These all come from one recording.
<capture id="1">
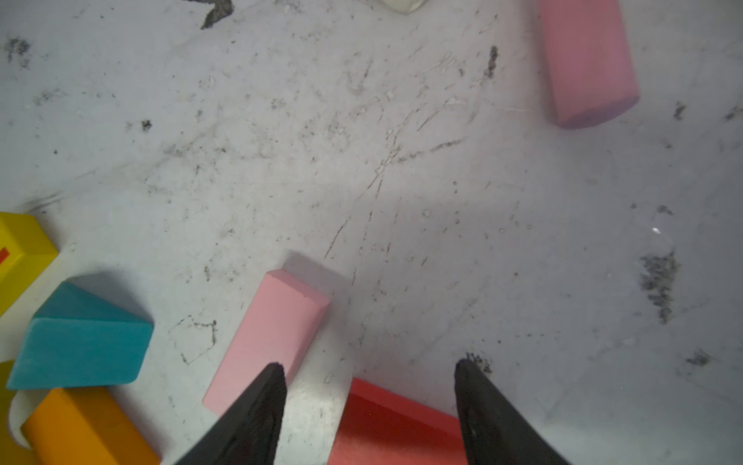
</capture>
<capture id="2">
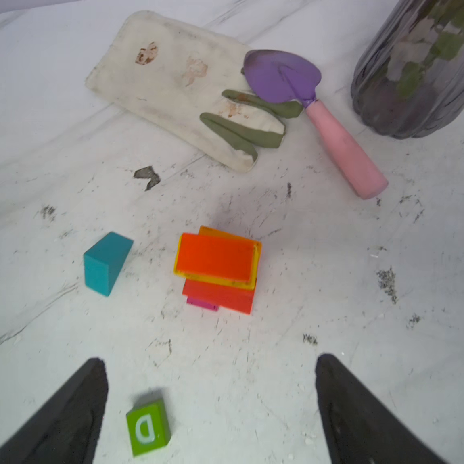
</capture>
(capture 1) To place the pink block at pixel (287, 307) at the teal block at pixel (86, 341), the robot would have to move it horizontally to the left in the image.
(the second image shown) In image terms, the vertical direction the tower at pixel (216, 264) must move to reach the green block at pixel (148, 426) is down.
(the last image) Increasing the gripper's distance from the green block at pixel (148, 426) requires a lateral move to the right.
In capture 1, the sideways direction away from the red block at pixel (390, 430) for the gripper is left.
